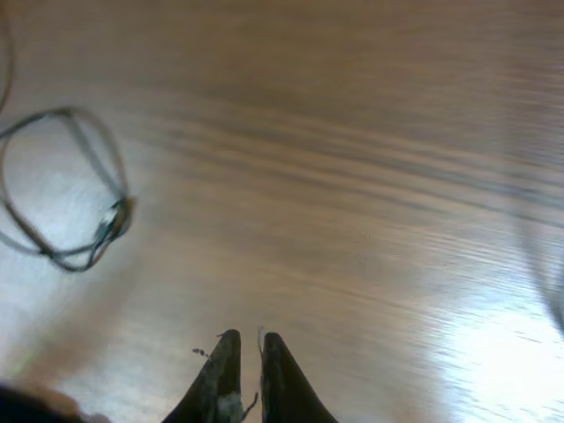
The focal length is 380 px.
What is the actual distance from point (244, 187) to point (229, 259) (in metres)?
0.06

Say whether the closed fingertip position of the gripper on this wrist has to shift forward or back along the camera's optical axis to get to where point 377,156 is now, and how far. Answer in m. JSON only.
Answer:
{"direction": "forward", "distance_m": 0.122}

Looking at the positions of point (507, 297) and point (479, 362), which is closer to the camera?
point (507, 297)

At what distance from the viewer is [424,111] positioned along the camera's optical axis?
20.2 centimetres

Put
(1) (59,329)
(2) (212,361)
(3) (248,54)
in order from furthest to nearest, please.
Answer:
(1) (59,329)
(3) (248,54)
(2) (212,361)

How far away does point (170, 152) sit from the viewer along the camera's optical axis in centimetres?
24.6

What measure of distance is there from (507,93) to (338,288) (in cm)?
14.4

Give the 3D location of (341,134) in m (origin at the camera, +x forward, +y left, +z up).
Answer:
(0.216, -0.033, 0.043)

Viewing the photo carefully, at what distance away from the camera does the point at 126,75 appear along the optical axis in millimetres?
233

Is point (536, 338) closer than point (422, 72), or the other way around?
point (422, 72)

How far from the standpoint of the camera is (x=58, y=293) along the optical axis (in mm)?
325

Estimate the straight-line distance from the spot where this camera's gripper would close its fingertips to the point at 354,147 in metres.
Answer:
0.15

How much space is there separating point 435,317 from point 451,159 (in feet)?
0.33

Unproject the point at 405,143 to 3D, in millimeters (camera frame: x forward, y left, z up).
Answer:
(210, -67, 36)

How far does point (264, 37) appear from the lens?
206 millimetres

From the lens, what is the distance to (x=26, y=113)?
262mm

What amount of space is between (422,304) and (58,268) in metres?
0.29

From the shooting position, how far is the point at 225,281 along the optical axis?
0.899ft

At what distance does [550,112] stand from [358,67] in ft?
0.30

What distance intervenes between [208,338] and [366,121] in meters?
0.20

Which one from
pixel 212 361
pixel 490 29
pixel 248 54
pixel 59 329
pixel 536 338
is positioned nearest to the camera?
pixel 212 361

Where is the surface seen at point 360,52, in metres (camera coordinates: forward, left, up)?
(0.199, -0.040, 0.082)

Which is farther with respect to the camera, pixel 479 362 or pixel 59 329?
pixel 59 329

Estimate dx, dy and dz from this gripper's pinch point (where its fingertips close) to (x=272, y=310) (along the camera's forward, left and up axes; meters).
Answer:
(0.179, 0.000, -0.037)

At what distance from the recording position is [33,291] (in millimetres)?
333

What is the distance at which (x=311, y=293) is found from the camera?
0.26 metres

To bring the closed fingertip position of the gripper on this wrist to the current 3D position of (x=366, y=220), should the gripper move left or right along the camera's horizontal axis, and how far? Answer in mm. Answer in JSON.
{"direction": "right", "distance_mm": 57}
